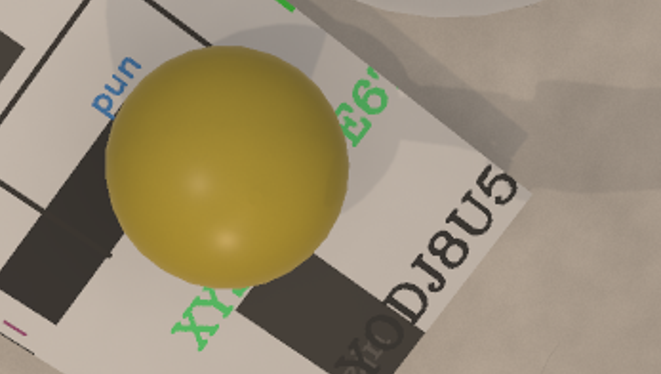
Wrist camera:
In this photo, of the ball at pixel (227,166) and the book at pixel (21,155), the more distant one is the book.
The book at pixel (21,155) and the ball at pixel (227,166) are 8.3 centimetres apart.
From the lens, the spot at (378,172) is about 28.1 centimetres away.
